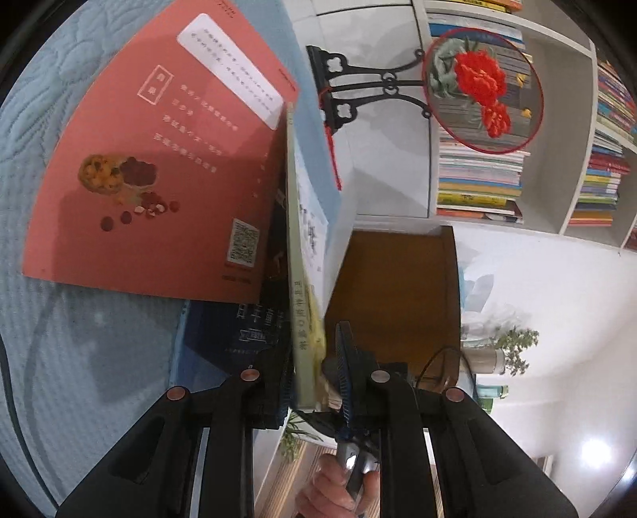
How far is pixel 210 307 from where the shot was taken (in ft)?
0.484

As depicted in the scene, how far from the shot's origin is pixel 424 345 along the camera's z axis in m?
0.389

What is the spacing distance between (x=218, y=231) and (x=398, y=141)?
0.437 m

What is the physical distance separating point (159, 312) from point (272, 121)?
171 mm

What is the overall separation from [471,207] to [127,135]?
662 mm

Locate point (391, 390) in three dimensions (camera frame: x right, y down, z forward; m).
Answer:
(0.024, 0.040, 0.069)

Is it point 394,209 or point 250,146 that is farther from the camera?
point 394,209

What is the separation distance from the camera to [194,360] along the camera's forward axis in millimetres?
134

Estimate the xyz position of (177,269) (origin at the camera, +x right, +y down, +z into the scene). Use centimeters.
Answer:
(-7.6, 0.2, 11.9)

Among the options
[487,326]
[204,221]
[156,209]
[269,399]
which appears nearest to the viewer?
[269,399]

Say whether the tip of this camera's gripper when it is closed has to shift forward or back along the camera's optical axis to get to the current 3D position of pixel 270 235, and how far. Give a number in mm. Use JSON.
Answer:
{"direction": "forward", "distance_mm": 72}

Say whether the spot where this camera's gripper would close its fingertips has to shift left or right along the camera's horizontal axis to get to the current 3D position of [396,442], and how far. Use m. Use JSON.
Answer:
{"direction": "right", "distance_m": 0.021}

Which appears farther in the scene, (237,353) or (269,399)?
(237,353)

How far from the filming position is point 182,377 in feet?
0.407

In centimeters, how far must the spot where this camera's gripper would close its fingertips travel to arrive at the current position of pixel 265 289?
8.8

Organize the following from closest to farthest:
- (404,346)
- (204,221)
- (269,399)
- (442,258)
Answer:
(269,399) → (204,221) → (404,346) → (442,258)

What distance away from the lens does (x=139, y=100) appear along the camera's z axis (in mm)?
76

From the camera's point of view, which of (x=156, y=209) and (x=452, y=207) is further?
(x=452, y=207)

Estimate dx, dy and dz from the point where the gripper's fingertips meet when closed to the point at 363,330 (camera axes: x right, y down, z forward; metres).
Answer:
(0.091, 0.089, 0.319)

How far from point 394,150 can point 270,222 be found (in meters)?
0.385

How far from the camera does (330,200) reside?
359 mm

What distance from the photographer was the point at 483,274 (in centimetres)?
62.0

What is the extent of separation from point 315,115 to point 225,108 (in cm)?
18.9

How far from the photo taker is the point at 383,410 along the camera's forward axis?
2.61 inches

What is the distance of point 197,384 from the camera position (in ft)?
0.444

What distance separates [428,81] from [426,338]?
1.400ft

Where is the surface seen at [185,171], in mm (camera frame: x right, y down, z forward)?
(-72, -52, 115)
